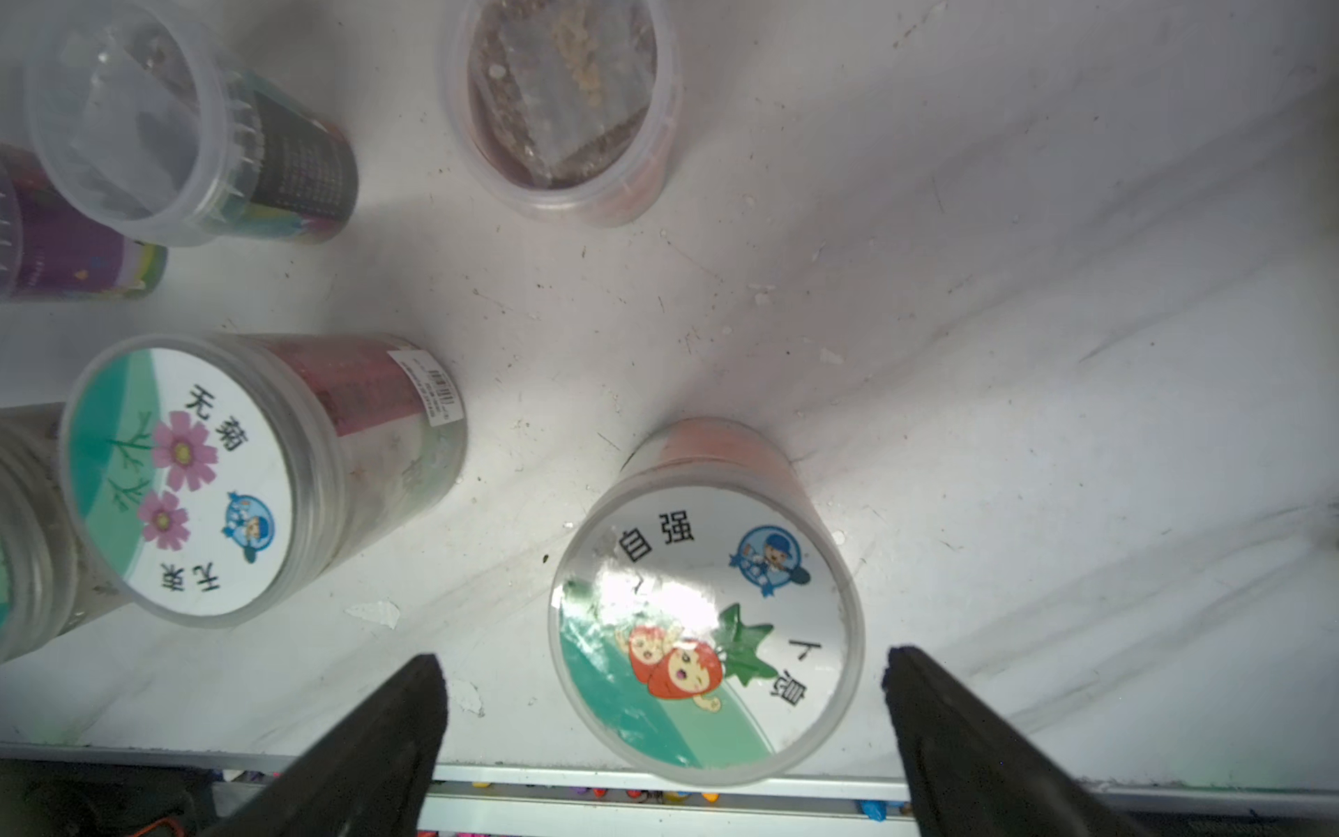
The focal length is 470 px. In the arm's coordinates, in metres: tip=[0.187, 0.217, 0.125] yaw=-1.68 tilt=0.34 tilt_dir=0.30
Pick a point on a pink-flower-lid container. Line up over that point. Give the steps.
Pink-flower-lid container: pixel (248, 455)
Spot straight below the gripper: (680, 597)
Gap right in the picture: about -0.122 m
Gap up in the picture: about 0.031 m
Picture right, in the arm's axes = (cos(yaw), sin(yaw)) = (cos(-1.68), sin(-1.68)) = (-0.109, -0.994)
Picture up, in the arm's axes = (-sin(yaw), cos(yaw)) = (0.994, -0.109)
Move = gap right * picture right + gap up * picture up = -0.122 * (-0.109, -0.994) + 0.031 * (0.994, -0.109) = (0.044, 0.118) m
Target = tip + move = (0.187, 0.217) + (0.044, 0.118) = (0.231, 0.335) m
Length of the move = sqrt(0.044^2 + 0.118^2) = 0.126 m
Already lined up (within 0.02 m)? 0.126 >= 0.02, so no
